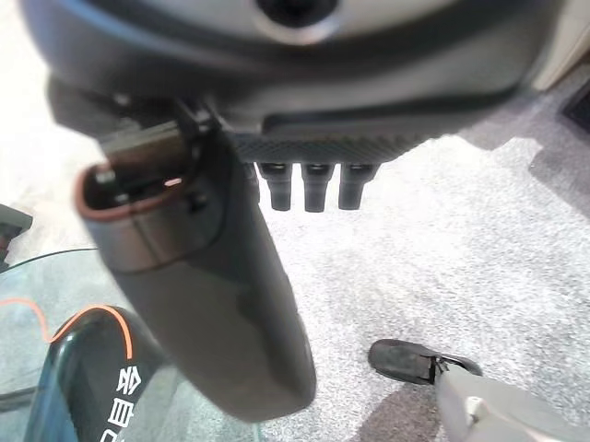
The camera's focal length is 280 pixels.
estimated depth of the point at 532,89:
25.3 inches
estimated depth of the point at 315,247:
26.1 inches
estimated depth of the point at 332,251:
25.6 inches
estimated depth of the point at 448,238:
23.4 inches
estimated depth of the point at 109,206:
2.4 inches
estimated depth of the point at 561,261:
21.0 inches
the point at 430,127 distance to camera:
2.6 inches
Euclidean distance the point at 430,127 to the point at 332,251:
23.3 inches
